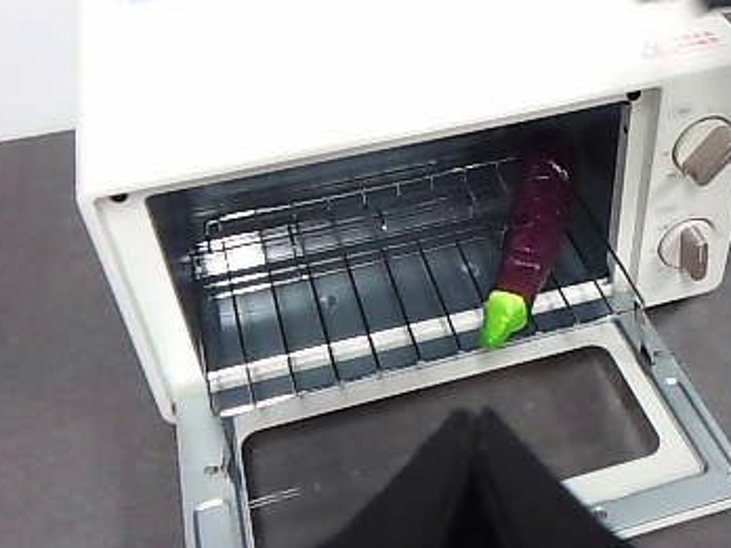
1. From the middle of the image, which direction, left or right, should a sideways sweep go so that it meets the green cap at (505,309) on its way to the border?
right
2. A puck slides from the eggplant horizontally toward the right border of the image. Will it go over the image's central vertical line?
no
